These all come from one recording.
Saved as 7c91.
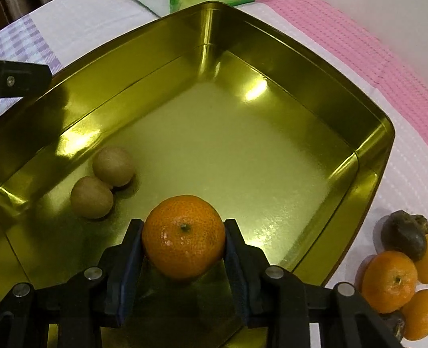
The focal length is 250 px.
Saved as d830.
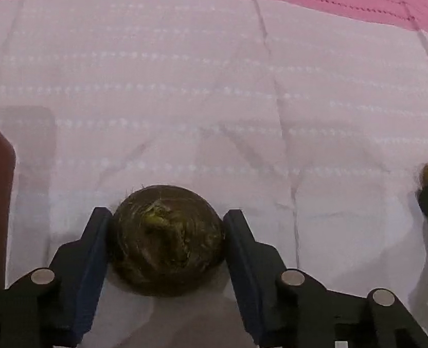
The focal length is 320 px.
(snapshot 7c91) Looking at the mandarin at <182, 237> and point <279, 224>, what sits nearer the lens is the mandarin at <182, 237>.
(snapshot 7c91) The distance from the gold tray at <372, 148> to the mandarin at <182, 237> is 14.7cm.
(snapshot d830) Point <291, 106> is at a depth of 15.8cm.
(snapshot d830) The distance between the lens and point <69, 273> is 7.8cm.
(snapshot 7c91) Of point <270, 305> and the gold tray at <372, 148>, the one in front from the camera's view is point <270, 305>.
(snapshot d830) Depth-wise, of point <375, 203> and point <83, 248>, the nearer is point <83, 248>.
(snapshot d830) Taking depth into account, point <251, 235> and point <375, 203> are 8.4cm apart.
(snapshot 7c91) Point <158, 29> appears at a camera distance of 15.5cm.
